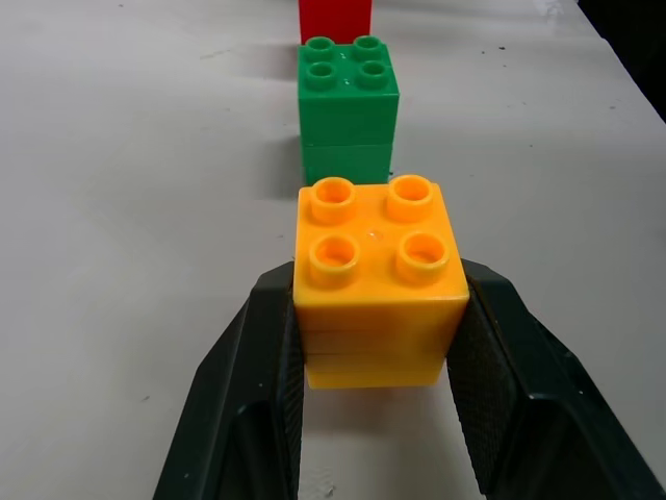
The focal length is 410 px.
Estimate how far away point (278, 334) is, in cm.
6.6
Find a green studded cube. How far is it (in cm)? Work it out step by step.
Position in the image: (348, 85)
Endpoints: (298, 92), (397, 89)
Apparent size = sqrt((397 - 298)**2 + (92 - 89)**2) = 99 px
Real size ~ 3.1 cm
Depth = focal length * real size / apparent size = 410 * 3.1 / 99 = 12.8 cm
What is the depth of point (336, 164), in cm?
14.2
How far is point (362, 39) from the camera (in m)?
0.139
